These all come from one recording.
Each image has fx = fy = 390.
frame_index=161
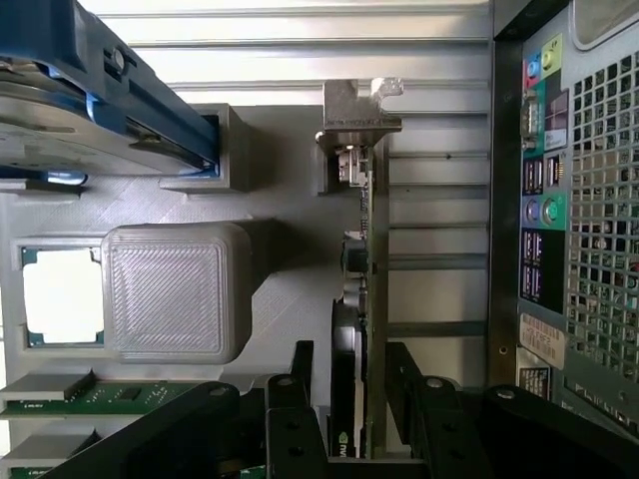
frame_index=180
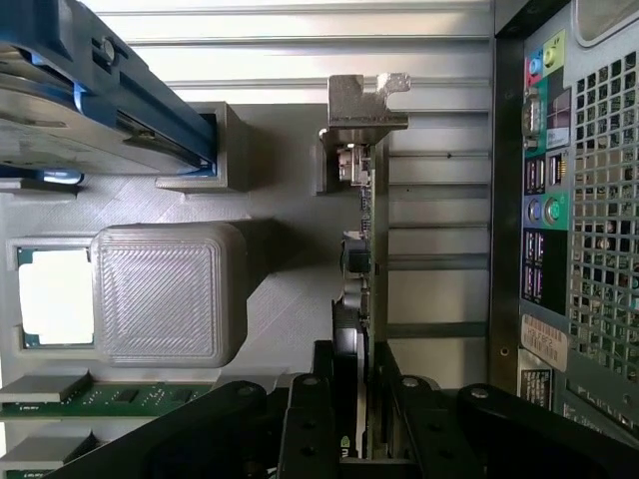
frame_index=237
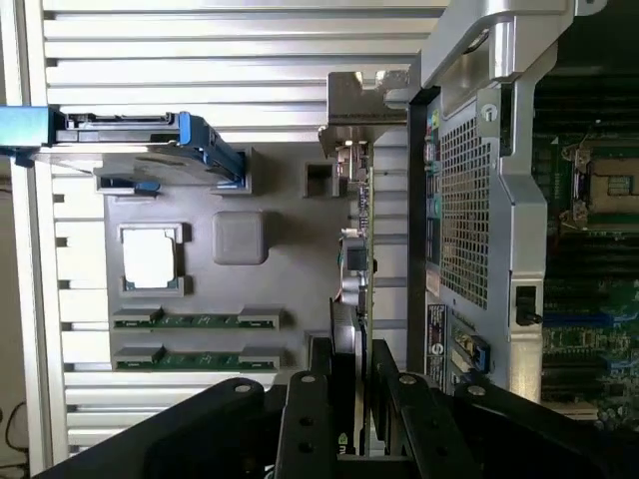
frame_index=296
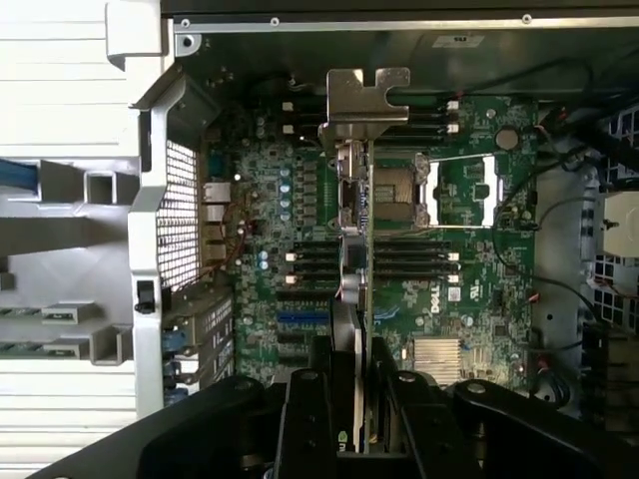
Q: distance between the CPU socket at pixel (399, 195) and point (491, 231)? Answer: about 3.6 inches
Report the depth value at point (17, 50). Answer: about 15.4 inches
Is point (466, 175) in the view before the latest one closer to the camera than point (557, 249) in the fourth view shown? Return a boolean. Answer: true
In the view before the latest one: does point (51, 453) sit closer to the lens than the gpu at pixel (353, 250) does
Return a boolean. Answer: false
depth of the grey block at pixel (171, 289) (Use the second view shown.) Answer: about 3.0 inches
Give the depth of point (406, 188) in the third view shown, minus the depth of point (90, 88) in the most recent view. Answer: -2.0 inches
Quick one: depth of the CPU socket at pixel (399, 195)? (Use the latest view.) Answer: about 14.3 inches
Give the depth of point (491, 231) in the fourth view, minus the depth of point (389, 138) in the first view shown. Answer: 5.6 inches
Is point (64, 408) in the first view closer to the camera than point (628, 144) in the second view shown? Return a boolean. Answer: false
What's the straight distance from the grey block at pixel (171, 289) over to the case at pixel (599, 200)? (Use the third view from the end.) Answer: about 6.0 inches
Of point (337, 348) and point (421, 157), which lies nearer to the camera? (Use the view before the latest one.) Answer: point (337, 348)
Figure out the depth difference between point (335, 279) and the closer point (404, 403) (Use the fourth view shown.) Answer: about 10.9 inches
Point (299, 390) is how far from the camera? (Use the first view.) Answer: about 4.0 inches
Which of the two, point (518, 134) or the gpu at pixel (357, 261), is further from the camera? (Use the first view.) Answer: point (518, 134)
